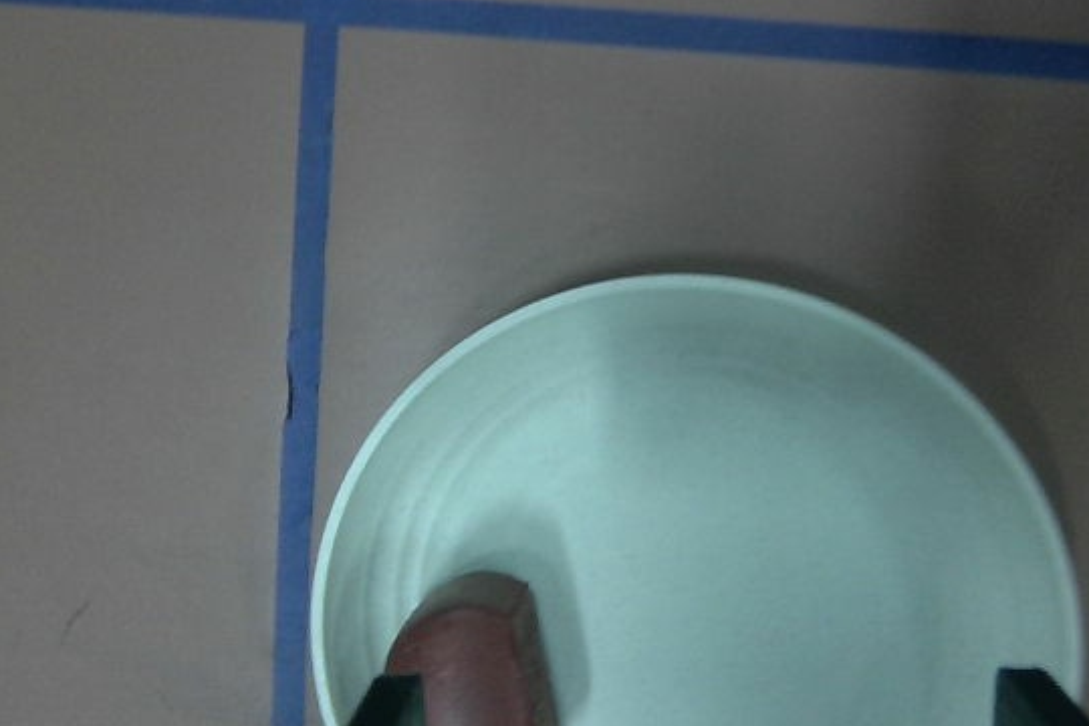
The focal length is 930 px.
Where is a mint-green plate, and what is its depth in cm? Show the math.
Position in the image: (783, 545)
Endpoints: (319, 557), (1065, 557)
Size in pixels = 1065 - 319 = 746 px
Real size ≈ 19.2 cm
Depth = focal length · real size / size in pixels = 930 · 19.2 / 746 = 23.9 cm
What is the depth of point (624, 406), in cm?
26.0
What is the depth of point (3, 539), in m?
0.285
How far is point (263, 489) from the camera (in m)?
0.276
